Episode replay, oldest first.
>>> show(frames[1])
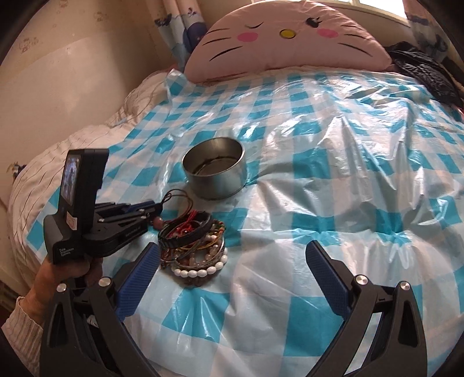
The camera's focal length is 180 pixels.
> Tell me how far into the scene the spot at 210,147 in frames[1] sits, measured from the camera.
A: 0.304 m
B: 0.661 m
A
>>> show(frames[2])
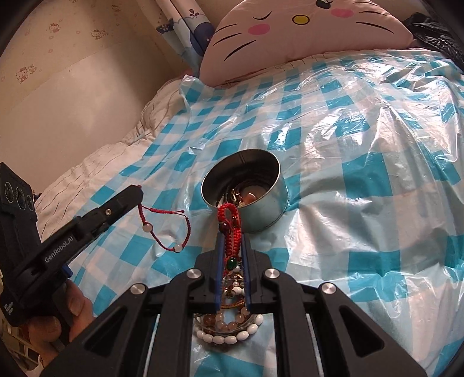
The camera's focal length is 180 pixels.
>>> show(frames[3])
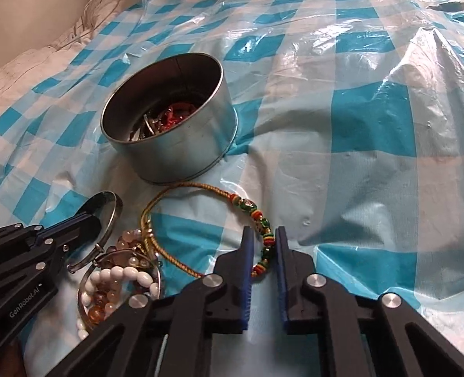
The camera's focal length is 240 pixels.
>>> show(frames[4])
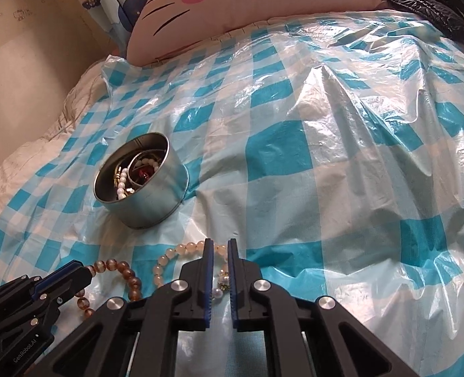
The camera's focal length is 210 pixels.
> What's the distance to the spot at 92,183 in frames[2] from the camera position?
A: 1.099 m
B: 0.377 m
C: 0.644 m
B
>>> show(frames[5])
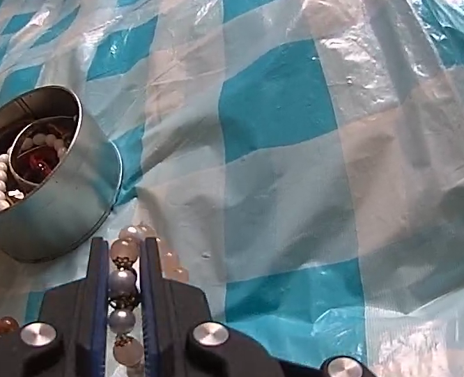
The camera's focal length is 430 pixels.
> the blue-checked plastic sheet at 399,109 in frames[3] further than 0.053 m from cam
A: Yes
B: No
A
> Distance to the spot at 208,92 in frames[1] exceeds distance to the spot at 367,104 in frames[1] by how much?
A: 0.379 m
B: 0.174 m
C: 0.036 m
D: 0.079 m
A
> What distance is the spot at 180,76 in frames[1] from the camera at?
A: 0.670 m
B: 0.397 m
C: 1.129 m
A
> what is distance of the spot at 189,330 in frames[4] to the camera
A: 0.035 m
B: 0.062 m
B
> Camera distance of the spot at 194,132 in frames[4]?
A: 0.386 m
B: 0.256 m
B
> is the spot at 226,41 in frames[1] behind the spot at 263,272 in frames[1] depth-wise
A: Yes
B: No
A
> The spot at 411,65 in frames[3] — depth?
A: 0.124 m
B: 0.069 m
A
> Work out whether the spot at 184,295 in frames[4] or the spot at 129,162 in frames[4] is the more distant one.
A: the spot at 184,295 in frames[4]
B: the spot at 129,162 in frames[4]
B
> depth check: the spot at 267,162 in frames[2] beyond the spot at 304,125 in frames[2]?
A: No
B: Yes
A
